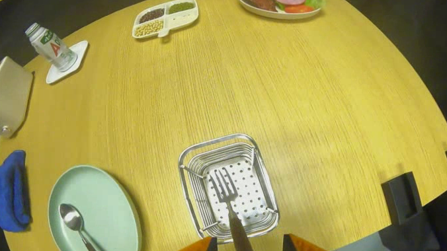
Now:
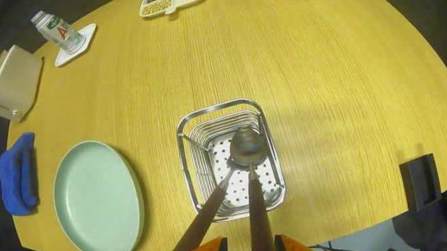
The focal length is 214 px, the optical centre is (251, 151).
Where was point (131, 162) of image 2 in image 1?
[127, 187]
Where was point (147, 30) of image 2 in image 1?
[139, 52]
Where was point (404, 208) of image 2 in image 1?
[387, 222]
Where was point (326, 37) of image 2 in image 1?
[312, 65]
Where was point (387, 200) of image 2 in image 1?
[371, 216]
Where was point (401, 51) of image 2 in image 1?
[383, 74]
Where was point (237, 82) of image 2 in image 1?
[229, 110]
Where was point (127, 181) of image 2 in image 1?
[124, 206]
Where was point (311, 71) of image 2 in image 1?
[298, 98]
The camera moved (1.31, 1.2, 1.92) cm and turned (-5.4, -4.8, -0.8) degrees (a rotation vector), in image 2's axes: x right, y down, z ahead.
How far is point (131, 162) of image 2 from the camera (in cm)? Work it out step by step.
In image 1: (127, 187)
Lens distortion: too large to triangulate
Depth ≈ 27.9 cm
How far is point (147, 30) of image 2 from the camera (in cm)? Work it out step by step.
In image 1: (139, 52)
Lens distortion: too large to triangulate
Depth ≈ 33.3 cm
